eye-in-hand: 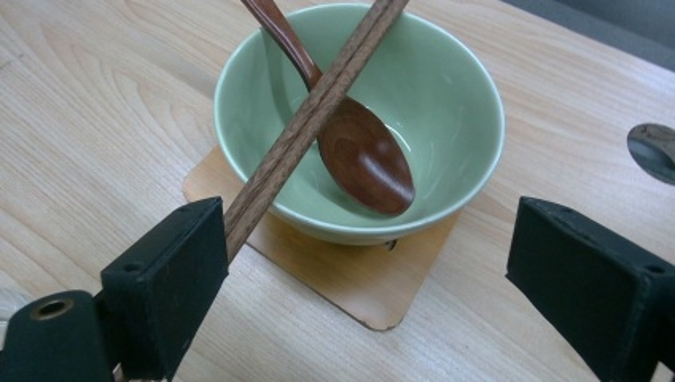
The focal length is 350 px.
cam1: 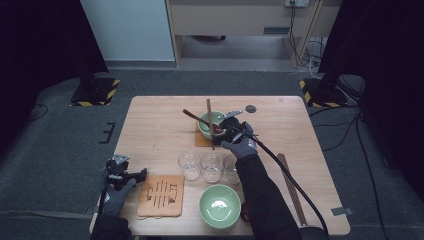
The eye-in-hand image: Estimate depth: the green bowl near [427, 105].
18.7 cm.
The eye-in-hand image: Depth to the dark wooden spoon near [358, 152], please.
17.3 cm.
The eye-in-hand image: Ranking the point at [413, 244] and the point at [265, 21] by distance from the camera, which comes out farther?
The point at [413, 244].
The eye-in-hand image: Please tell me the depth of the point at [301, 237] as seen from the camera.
18.4 cm.
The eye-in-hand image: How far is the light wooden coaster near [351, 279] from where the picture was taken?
17.6 cm.
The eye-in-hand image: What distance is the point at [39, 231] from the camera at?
18.1 cm.
